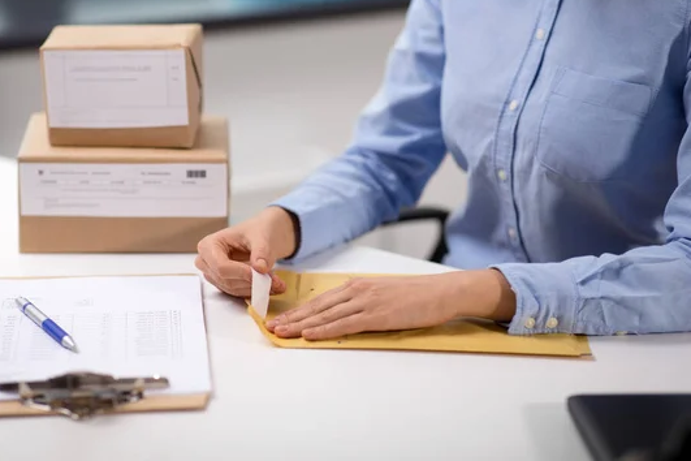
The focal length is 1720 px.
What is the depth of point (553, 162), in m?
1.776
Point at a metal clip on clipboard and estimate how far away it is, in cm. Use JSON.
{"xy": [82, 392], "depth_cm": 147.4}
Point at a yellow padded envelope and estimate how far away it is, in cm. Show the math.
Pixel: (413, 339)
Endpoints: (249, 307), (590, 354)
Apparent size = √((590 - 249)² + (354 - 307)²) = 344 px
True size ≈ 32.0 cm
Depth = focal length × true size / apparent size = 1720 × 32.0 / 344 = 160.0 cm
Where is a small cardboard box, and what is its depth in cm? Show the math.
Pixel: (122, 193)
Endpoints: (18, 198), (227, 188)
Apparent size = √((227 - 18)² + (198 - 188)²) = 209 px
True size ≈ 22.0 cm
Depth = focal length × true size / apparent size = 1720 × 22.0 / 209 = 181.1 cm
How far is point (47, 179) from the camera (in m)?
1.809
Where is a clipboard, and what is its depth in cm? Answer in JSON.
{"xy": [81, 391], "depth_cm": 147.5}
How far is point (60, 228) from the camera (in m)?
1.818
